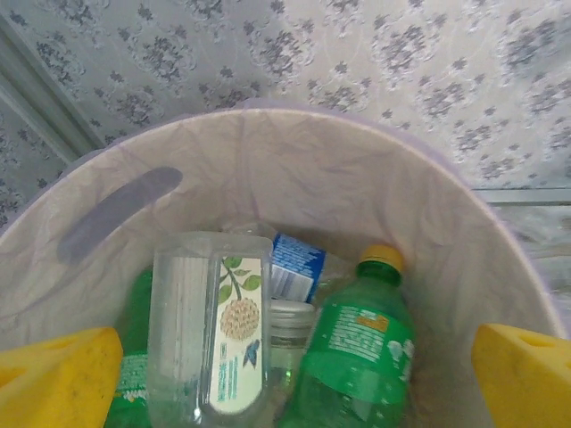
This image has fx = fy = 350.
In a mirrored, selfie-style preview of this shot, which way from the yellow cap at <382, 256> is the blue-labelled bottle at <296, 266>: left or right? right
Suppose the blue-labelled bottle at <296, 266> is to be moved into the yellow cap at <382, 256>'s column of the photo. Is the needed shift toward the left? no
